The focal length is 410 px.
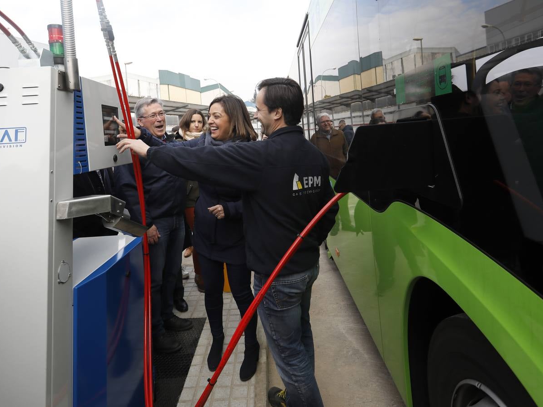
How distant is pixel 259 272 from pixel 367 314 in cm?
126

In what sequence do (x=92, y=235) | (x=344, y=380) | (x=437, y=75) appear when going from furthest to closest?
(x=344, y=380), (x=92, y=235), (x=437, y=75)

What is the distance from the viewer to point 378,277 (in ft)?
7.91

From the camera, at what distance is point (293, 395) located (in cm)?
203

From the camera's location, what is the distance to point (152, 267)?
315 cm

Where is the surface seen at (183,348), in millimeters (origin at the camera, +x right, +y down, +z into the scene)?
(-705, 1166, 3265)

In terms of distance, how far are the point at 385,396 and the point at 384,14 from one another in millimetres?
2371

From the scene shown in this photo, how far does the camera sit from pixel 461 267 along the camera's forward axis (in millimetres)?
1360

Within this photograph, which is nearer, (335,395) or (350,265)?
(335,395)

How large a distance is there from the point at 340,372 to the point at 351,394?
27cm

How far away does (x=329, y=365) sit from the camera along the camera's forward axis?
3133 mm

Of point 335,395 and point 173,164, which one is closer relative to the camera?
point 173,164

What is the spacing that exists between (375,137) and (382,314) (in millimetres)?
1366

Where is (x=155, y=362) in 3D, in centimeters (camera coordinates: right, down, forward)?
(-87, 120, 305)

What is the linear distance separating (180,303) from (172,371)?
110cm

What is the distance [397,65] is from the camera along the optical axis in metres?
2.02

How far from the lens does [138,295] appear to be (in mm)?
2199

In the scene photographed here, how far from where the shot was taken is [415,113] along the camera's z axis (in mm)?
1749

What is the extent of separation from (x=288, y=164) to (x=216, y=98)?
112 cm

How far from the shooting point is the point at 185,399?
255 cm

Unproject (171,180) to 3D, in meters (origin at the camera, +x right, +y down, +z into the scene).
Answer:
(-0.78, -0.18, 3.16)

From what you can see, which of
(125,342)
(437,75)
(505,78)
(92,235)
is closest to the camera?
(505,78)

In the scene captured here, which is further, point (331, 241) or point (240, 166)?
point (331, 241)
